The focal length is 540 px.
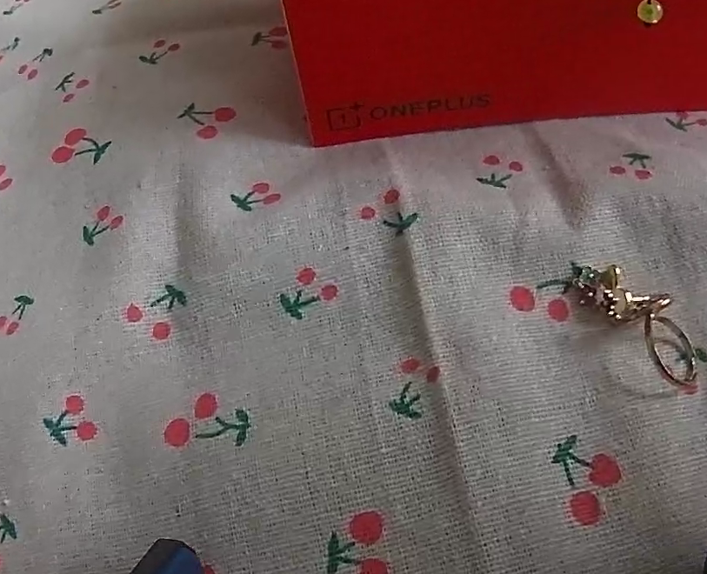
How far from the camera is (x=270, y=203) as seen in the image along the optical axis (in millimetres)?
149

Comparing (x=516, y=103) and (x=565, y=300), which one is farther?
(x=516, y=103)

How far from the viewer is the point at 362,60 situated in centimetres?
14.0

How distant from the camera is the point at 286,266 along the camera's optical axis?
141 mm

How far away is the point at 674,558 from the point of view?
3.86 inches

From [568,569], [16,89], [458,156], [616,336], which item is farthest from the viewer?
[16,89]

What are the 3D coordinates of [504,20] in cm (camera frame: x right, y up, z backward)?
(3.2, 6.1, -13.2)

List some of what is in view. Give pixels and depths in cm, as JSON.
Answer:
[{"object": "red box", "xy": [595, 27], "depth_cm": 13.3}]

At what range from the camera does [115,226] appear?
0.150m

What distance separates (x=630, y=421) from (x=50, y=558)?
12.3cm

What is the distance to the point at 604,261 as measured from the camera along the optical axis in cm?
13.4

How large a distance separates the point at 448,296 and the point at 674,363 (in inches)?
1.98

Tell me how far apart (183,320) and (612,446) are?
9.3 cm

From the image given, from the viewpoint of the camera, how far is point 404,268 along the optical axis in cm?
13.7

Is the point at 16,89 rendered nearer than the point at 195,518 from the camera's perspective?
No

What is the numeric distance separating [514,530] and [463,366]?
0.034 m

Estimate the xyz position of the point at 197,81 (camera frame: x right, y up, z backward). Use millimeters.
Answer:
(-46, 60, -175)

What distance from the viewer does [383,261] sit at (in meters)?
0.139
